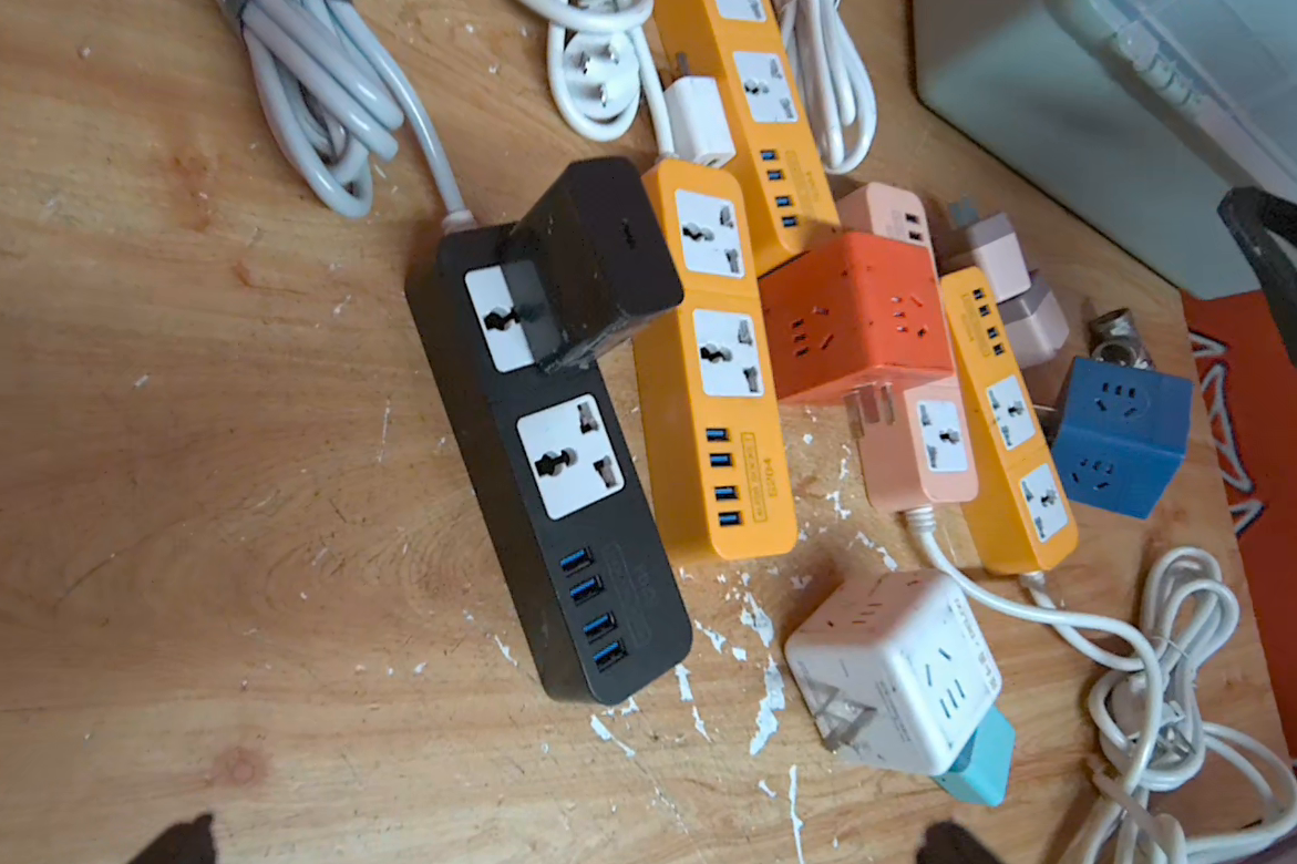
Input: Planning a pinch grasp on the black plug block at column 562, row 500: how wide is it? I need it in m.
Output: About 0.055 meters
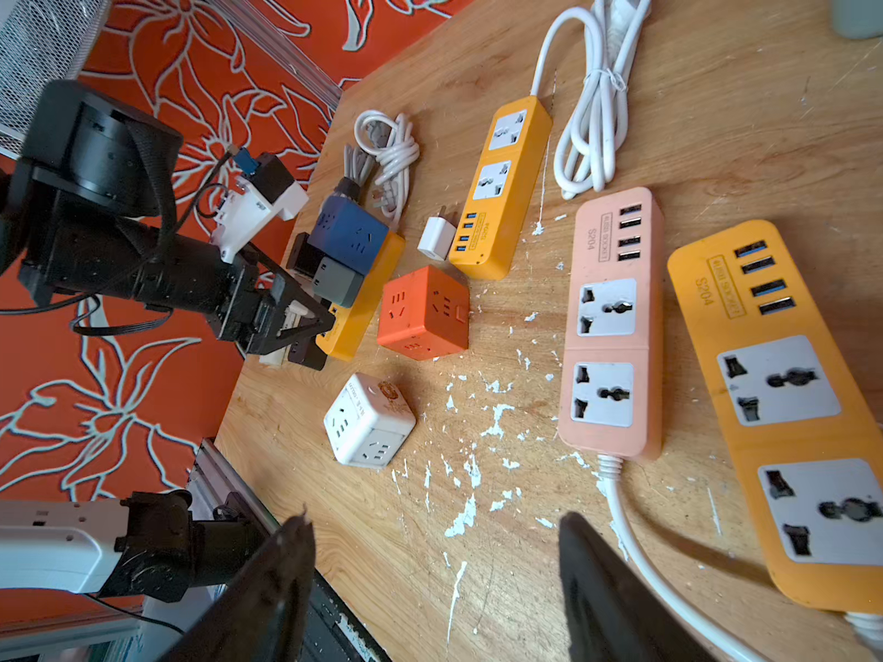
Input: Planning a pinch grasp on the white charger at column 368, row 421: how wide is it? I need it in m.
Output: About 0.071 meters
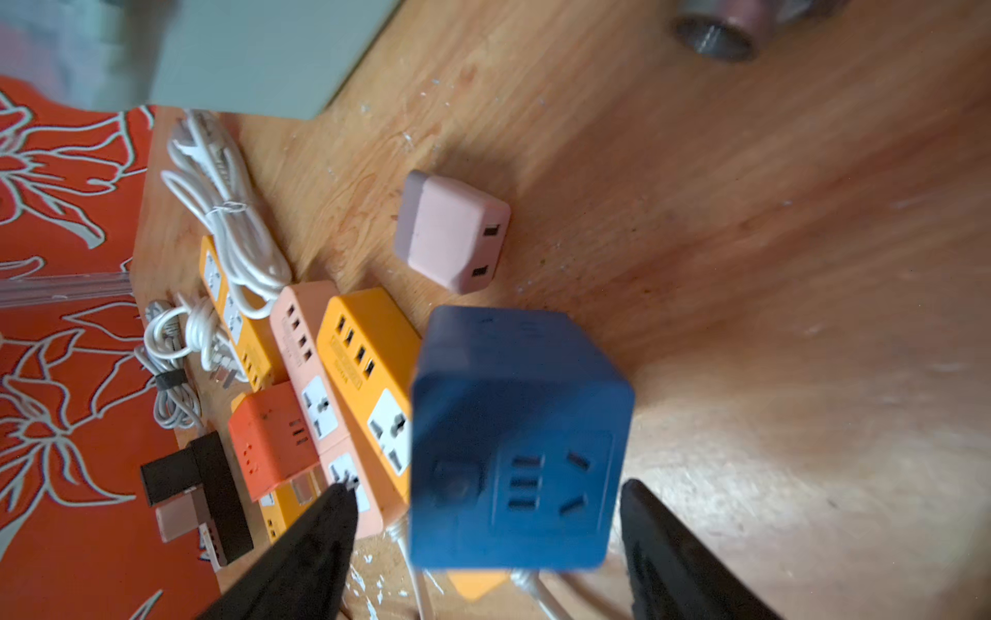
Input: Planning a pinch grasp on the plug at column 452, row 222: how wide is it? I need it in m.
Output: About 0.049 meters
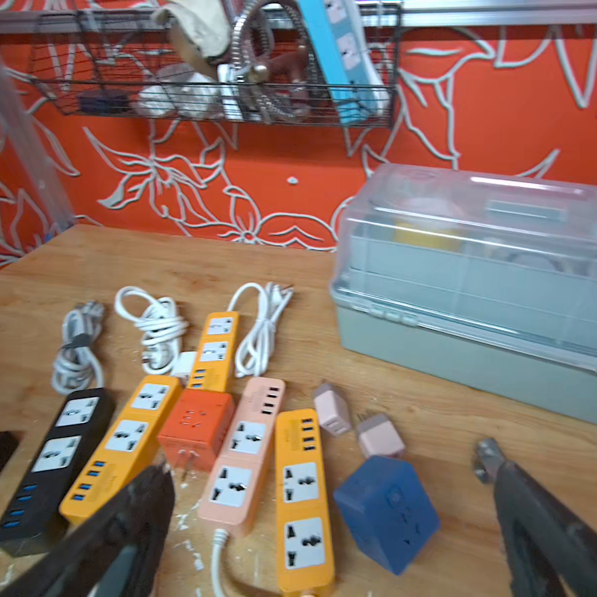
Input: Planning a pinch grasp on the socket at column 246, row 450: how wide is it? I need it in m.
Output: About 0.052 meters
